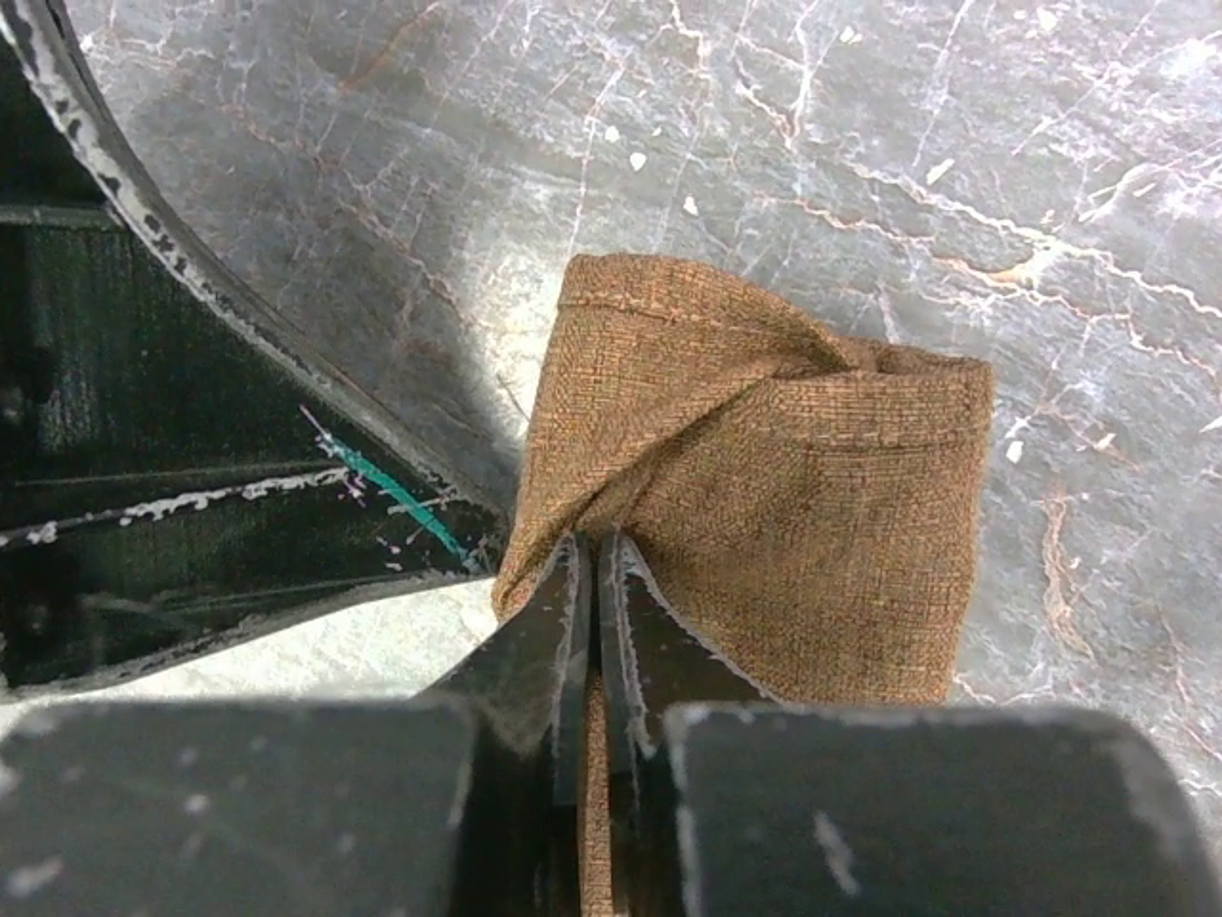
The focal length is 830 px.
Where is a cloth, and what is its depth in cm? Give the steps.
Location: (770, 440)
Opposite edges: (529, 429), (974, 538)
Size in the image = √((974 − 529)² + (538 − 429)²) = 458 px
Real size ≈ 7.7 cm
Distance from the camera = focal length × real size / size in the image = 830 × 7.7 / 458 = 14.0 cm
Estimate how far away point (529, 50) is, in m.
0.161
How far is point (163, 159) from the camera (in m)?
0.173
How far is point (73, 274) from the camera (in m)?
0.103
